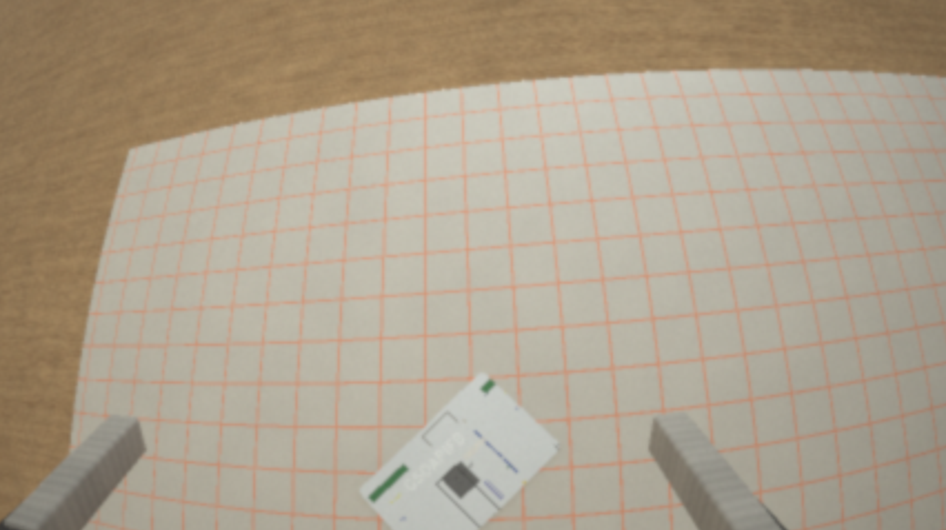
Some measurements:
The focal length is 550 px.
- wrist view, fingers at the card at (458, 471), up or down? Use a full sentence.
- Aiming the end effector at the card at (458, 471) requires, in the camera image, a move down.
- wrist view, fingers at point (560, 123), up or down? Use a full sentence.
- Aiming the end effector at point (560, 123) requires, in the camera image, a move up.
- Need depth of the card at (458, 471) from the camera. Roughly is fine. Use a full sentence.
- In camera coordinates, the card at (458, 471) has a depth of 25 cm.
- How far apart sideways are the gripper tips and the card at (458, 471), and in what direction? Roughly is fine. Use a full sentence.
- The left-right offset of the card at (458, 471) with respect to the end effector is 2 cm to the right.
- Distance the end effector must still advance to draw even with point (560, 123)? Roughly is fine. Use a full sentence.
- The axial distance from the jaws to point (560, 123) is 24 cm.
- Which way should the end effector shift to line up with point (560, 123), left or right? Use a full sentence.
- Relative to the end effector, point (560, 123) falls on the right.
